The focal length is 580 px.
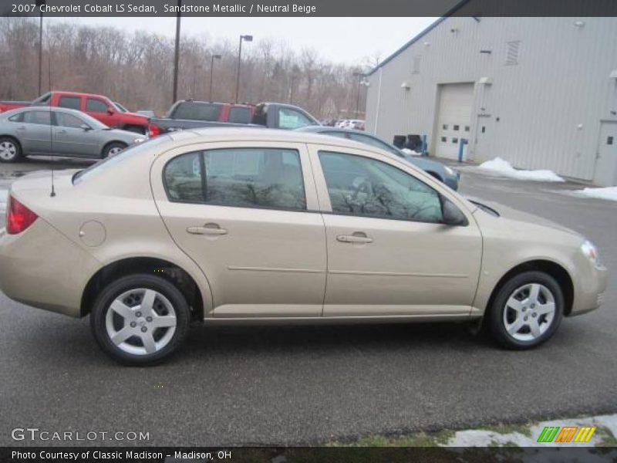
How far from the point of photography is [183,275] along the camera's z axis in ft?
13.4

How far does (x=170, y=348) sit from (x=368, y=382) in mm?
1371

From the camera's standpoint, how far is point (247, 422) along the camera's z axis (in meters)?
3.35

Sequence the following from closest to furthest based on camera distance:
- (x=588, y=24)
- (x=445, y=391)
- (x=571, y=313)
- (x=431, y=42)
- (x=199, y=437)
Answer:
(x=199, y=437)
(x=445, y=391)
(x=571, y=313)
(x=588, y=24)
(x=431, y=42)

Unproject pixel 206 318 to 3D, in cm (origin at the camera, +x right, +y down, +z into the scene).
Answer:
(-71, 61, 407)

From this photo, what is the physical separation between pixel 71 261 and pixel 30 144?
42.7ft

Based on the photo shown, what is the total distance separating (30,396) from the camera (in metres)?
3.50

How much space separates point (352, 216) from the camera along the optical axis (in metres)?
4.20

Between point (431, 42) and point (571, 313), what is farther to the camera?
point (431, 42)

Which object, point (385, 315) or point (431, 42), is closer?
point (385, 315)

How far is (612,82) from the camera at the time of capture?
21.2 m

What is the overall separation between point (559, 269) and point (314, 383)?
87.2 inches

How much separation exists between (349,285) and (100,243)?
5.66ft

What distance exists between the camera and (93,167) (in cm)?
441

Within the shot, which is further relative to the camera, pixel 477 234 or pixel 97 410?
pixel 477 234

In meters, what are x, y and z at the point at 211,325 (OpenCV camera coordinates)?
(-0.69, 0.67, 4.16)

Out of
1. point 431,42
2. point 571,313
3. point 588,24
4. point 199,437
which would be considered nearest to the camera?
point 199,437

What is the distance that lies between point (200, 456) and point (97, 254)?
1.52m

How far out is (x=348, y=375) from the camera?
4051mm

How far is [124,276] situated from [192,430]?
3.90 feet

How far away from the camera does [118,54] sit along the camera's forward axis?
185 feet

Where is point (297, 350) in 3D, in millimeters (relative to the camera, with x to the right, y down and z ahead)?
(-86, 914, 4469)

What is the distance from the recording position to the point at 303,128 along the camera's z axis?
474 inches
